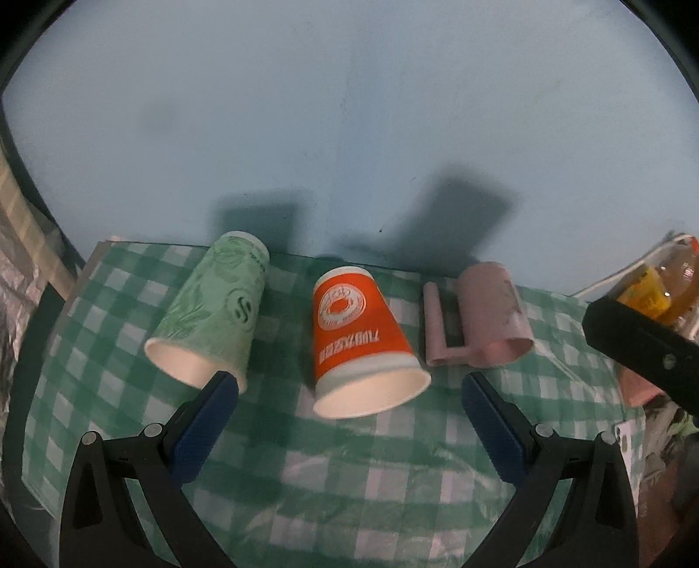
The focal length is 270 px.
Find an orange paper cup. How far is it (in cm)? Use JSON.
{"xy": [358, 341], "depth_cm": 17.6}
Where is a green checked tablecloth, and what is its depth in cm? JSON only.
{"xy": [350, 481], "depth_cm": 18.3}
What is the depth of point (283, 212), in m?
0.263
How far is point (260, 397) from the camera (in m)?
0.212
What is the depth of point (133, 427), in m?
0.167
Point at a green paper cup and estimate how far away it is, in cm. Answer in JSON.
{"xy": [214, 310], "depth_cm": 17.2}
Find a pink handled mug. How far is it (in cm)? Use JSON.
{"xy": [489, 323], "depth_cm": 22.0}
